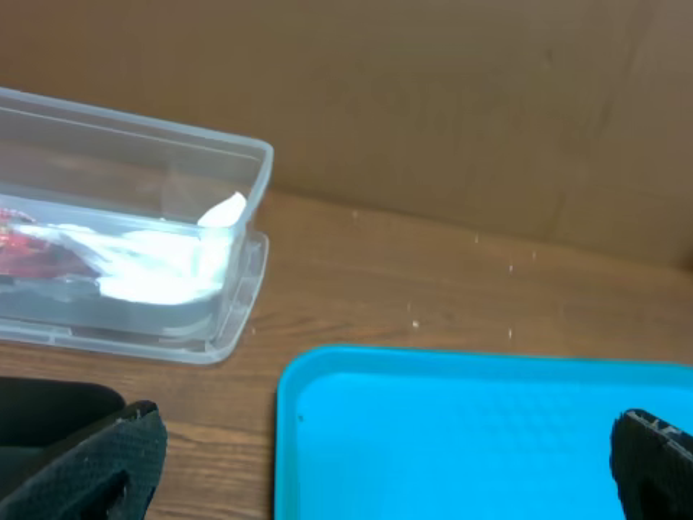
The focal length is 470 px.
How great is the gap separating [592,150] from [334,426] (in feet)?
1.632

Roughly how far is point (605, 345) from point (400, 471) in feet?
0.942

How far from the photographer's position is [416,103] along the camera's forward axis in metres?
0.560

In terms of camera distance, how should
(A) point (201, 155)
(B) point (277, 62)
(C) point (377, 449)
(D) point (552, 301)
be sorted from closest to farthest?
(C) point (377, 449) → (A) point (201, 155) → (D) point (552, 301) → (B) point (277, 62)

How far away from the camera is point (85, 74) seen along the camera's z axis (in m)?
0.565

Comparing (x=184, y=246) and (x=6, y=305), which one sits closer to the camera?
(x=184, y=246)

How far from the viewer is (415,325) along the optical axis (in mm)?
426

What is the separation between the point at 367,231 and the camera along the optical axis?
56.8 cm

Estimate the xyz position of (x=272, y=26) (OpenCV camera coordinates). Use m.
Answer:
(-0.081, -0.256, 0.524)

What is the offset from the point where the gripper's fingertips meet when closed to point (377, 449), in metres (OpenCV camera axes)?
(0.012, 0.087, 0.202)

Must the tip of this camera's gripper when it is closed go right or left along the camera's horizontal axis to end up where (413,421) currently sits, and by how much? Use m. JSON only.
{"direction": "right", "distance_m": 0.038}

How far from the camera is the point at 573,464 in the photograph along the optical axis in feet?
1.021

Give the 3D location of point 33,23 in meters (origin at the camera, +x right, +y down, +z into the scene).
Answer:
(-0.340, -0.259, 0.547)

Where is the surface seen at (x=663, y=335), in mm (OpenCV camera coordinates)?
(355, 85, 490)

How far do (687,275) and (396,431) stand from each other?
599mm

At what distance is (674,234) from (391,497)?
2.025ft

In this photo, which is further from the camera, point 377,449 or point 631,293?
point 631,293

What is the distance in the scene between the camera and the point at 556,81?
21.25 inches

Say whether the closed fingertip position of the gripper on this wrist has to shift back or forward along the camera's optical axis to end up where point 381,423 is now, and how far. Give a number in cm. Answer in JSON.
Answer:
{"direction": "forward", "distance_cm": 22.2}

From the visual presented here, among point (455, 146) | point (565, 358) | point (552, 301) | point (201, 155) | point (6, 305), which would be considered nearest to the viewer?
point (6, 305)

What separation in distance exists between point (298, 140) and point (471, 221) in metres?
0.255

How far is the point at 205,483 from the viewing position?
0.857 ft

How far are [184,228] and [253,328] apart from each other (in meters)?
0.117

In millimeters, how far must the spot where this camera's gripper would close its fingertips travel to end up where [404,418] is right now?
243

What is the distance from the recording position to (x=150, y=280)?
1.071 feet

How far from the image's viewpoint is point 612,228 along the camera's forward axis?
0.641 m
